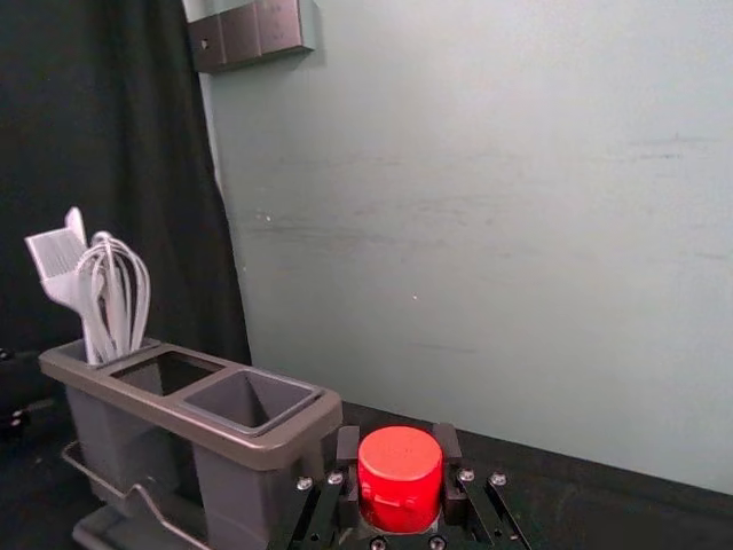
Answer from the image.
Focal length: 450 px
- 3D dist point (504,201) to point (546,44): 8.6 inches.
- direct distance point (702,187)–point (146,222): 36.1 inches.
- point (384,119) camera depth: 29.2 inches.
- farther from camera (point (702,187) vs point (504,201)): Point (504,201).
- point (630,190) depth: 23.6 inches.
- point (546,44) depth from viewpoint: 23.7 inches.
